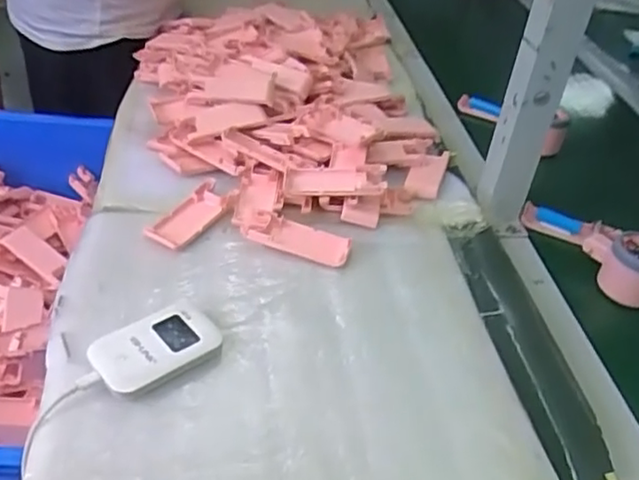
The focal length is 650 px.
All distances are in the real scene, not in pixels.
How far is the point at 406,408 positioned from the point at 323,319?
0.109 metres

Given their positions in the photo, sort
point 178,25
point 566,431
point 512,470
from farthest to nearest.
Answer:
point 178,25 > point 566,431 > point 512,470

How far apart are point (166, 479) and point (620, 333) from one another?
0.940 m

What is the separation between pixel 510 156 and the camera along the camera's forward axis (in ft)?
2.213

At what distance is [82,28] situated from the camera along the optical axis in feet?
3.053

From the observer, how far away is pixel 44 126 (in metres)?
0.857

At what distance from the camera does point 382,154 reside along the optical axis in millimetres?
734

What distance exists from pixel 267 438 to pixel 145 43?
69.1cm

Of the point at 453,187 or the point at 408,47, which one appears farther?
the point at 408,47

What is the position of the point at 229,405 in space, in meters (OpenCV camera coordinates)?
(-0.066, 0.121, 0.473)

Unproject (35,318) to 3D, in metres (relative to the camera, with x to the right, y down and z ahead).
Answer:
(-0.302, 0.083, 0.680)

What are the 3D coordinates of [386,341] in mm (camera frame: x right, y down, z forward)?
(56, 85, 547)

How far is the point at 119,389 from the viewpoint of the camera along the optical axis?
0.465 m

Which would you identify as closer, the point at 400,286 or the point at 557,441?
the point at 557,441

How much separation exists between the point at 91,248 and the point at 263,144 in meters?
0.235

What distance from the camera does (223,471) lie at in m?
0.432

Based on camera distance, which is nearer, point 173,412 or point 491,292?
point 173,412

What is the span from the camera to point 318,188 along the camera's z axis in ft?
2.184

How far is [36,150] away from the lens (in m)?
0.871

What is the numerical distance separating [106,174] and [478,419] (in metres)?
0.459

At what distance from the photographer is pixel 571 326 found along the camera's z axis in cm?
57.7

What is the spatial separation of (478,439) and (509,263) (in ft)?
0.760

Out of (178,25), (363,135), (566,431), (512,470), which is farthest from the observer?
(178,25)
